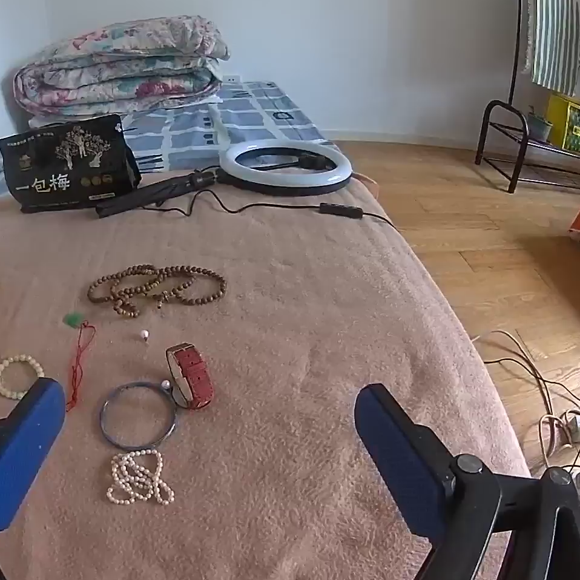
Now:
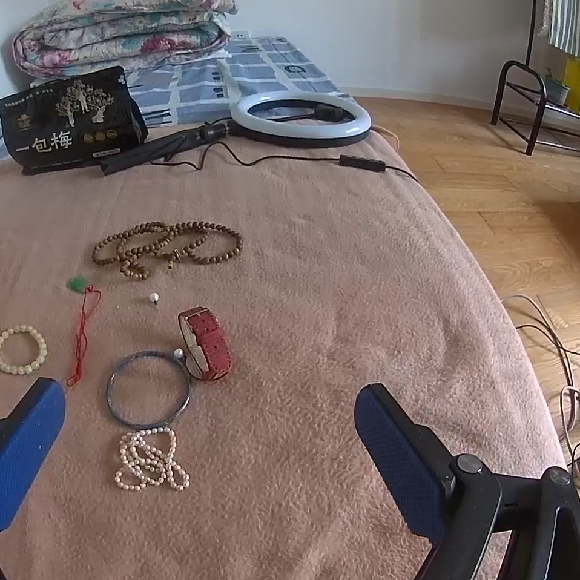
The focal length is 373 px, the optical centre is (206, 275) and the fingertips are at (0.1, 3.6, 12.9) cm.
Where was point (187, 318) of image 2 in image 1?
[174, 352]
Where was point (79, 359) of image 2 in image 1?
[74, 387]
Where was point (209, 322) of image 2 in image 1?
[193, 357]
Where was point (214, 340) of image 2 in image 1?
[198, 372]
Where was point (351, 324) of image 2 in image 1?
[323, 360]
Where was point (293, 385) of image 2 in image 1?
[268, 414]
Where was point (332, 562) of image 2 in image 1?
[305, 571]
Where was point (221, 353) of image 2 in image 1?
[204, 384]
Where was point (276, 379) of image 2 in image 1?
[253, 408]
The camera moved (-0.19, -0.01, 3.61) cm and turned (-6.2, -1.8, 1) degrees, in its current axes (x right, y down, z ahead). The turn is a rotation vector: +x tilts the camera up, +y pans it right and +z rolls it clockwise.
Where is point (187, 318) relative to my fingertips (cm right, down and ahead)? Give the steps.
Match in image 1: (174, 352)
Lens distortion: small
With the camera's turn undone = (174, 352) rotated by (6.2, 1.8, -1) degrees = (187, 311)
Parallax in y = 311 - 318 = -7 px, too small to triangulate
Estimated depth ≈ 26.9 cm
Right of the camera = (x - centre x) · depth / focal length = (187 - 206) · 26.9 / 373 = -1.4 cm
Down from the camera = (y - centre y) · depth / focal length = (318 - 275) · 26.9 / 373 = 3.1 cm
From the fingertips = (right, down, depth) - fingertips = (-1.4, 3.1, 26.9) - (0.1, 3.6, 12.9) = (-1.5, -0.5, 14.0) cm
Is that point where the fingertips would close? no
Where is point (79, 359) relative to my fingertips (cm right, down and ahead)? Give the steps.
Match in image 1: (74, 387)
Lens distortion: too large to triangulate
Estimated depth ≈ 30.7 cm
Right of the camera ≈ -11.1 cm
Down from the camera ≈ 7.3 cm
From the fingertips = (right, down, depth) - fingertips = (-11.1, 7.3, 30.7) - (0.1, 3.6, 12.9) = (-11.2, 3.7, 17.8) cm
Is that point where the fingertips would close? no
